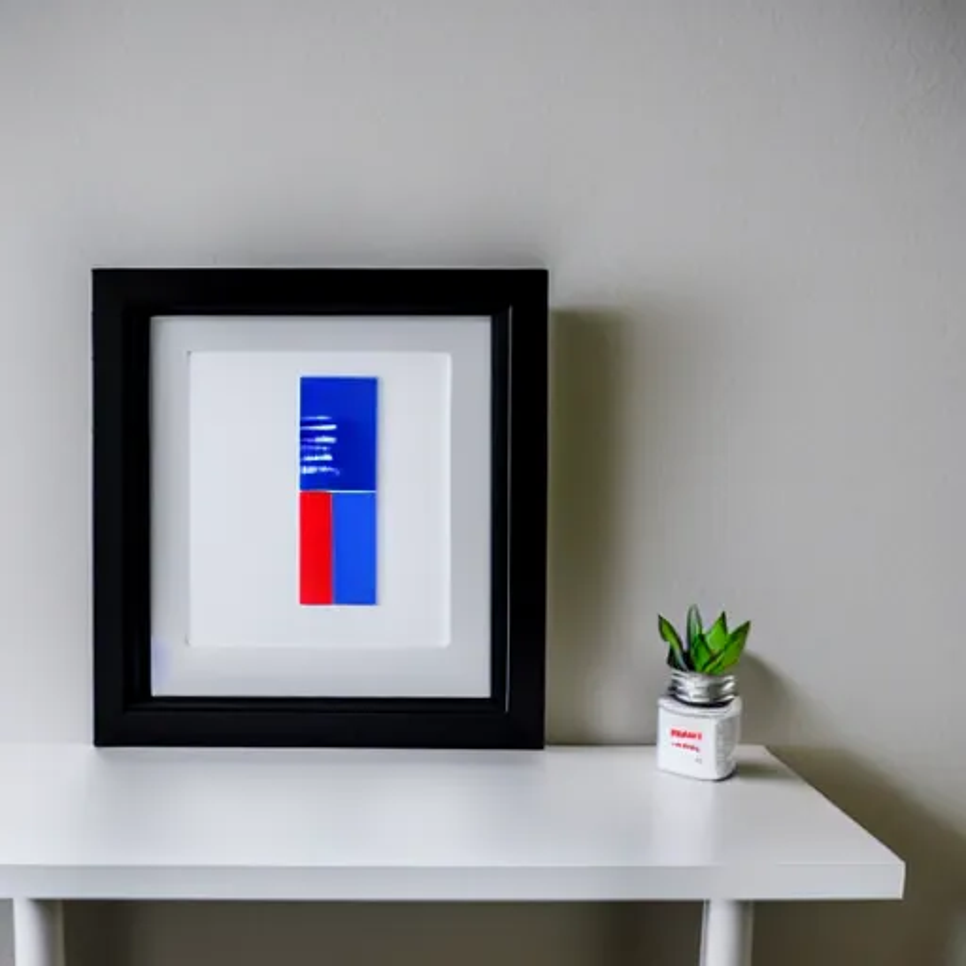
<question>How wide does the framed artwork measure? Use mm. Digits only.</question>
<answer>326</answer>
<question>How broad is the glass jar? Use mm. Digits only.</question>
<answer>58</answer>
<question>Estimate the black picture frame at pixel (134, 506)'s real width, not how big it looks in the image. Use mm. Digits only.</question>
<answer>327</answer>
